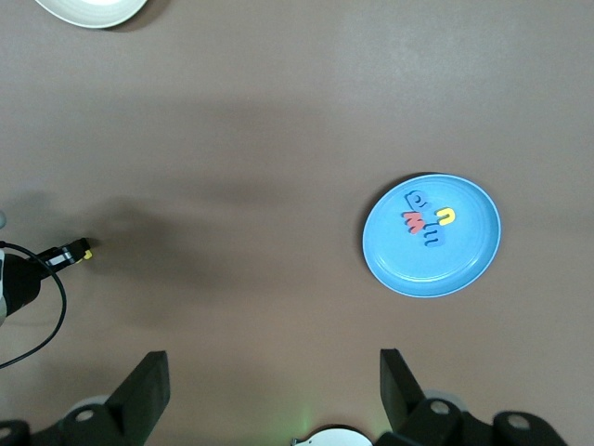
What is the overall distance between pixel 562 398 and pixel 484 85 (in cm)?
57.2

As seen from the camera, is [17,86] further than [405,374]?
Yes

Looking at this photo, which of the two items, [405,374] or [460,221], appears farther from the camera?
[460,221]

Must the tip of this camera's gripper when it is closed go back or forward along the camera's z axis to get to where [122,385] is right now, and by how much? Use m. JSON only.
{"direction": "back", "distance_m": 0.044}

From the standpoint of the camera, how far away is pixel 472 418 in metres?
0.106

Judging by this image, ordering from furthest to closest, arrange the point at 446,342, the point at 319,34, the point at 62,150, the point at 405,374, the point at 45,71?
the point at 446,342
the point at 62,150
the point at 45,71
the point at 319,34
the point at 405,374

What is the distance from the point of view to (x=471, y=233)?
0.534 meters

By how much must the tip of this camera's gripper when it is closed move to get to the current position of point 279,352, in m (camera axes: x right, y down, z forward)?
(-0.024, 0.172, 0.486)

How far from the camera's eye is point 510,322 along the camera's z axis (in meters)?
0.592

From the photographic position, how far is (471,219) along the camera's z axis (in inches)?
20.76

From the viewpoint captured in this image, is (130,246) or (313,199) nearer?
(313,199)

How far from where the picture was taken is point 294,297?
0.606 metres

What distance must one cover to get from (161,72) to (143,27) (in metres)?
0.058

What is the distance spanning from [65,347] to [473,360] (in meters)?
0.757

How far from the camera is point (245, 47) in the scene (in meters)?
0.473

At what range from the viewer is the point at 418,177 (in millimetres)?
489

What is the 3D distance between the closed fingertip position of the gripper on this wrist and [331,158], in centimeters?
39.0

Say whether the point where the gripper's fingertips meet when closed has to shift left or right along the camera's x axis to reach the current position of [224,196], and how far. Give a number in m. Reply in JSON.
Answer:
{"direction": "left", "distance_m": 0.104}

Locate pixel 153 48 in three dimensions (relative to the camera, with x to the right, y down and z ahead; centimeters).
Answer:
(-19.7, -23.7, 48.1)

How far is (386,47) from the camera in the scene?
46.0cm

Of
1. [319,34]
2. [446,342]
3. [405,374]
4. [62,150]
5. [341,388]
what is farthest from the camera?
[341,388]

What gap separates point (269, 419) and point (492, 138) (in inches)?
25.21

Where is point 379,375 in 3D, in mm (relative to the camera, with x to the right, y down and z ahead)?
(146, 276, 652)

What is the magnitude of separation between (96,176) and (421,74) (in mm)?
497

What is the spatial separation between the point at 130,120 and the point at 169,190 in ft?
0.372

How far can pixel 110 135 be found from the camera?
0.529 m

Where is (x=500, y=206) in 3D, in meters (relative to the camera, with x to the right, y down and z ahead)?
(0.296, -0.026, 0.523)
